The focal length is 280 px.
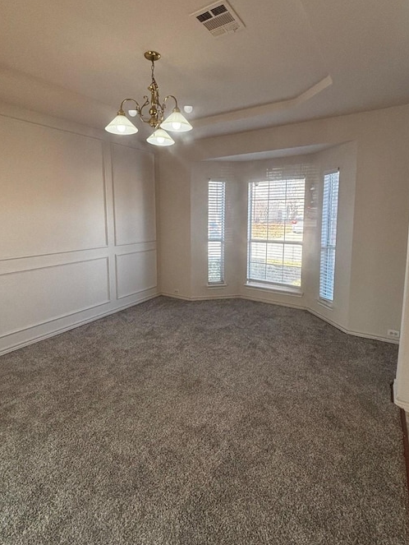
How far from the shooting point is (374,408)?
7.90 ft

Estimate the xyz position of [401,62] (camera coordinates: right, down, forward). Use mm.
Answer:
(1539, -1649, 2061)

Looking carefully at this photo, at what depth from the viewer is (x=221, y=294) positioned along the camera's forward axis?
204 inches

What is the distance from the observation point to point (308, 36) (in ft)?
5.98

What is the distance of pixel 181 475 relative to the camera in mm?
1813

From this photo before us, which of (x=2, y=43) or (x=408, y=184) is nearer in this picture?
(x=2, y=43)

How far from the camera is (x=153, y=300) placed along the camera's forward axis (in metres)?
5.12

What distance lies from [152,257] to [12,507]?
388 centimetres

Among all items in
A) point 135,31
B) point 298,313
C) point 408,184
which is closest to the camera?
point 135,31

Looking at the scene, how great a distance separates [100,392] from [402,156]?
3.93 metres

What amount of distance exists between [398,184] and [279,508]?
3.22m

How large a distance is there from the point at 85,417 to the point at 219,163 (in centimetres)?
406

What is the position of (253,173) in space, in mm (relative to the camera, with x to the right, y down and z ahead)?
(841, -1747, 4684)

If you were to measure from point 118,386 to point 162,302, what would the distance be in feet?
7.94

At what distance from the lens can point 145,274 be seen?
506 centimetres

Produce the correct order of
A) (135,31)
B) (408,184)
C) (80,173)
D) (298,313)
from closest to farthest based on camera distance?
(135,31), (408,184), (80,173), (298,313)

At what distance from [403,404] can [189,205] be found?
373 cm

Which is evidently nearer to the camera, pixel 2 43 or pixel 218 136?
pixel 2 43

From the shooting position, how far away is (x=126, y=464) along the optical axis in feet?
6.17

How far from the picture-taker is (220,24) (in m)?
1.66

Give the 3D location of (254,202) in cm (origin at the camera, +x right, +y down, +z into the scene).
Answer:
(87, -126, 482)

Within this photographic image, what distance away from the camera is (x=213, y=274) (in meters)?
5.11

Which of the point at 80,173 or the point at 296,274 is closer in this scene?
the point at 80,173
